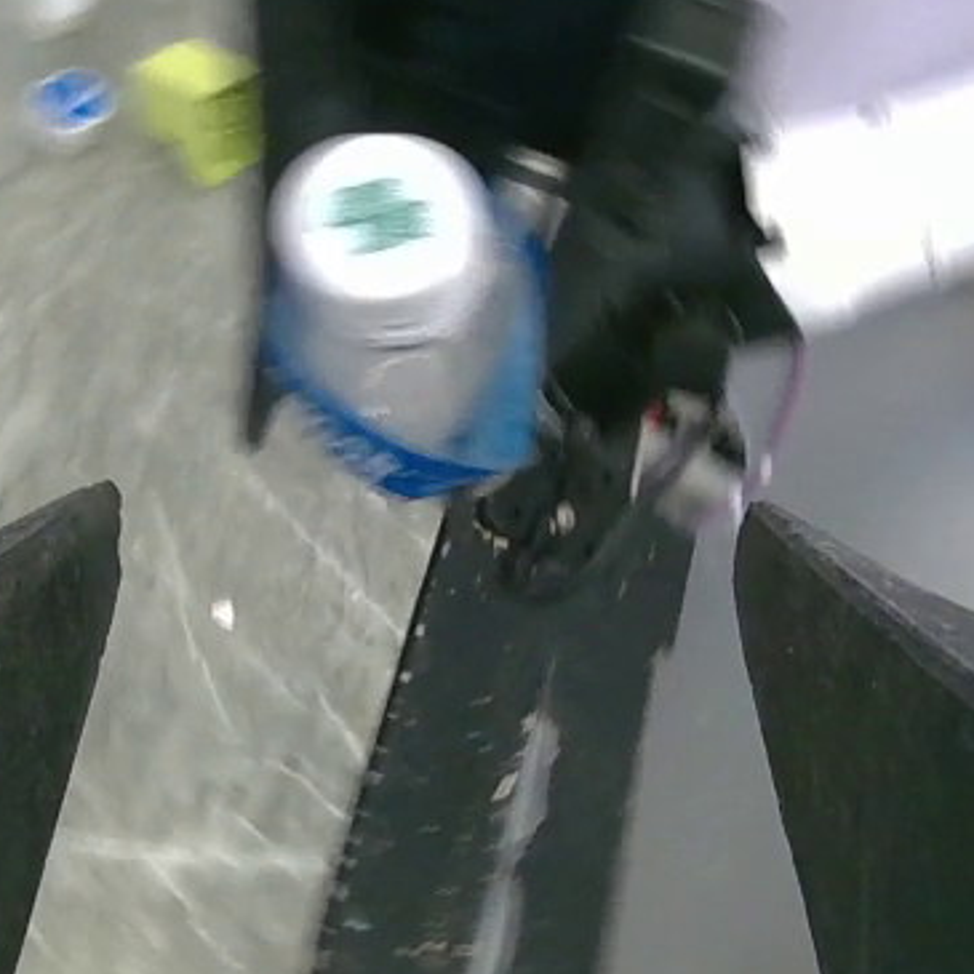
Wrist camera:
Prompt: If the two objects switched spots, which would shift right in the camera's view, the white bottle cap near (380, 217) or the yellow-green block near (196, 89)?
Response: the yellow-green block

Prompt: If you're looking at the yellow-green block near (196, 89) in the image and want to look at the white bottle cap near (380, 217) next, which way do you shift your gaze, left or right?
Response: right

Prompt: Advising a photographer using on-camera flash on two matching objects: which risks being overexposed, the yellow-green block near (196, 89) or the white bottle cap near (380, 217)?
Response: the white bottle cap

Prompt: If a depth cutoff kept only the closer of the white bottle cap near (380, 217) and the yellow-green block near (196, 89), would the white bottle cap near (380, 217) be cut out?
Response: no

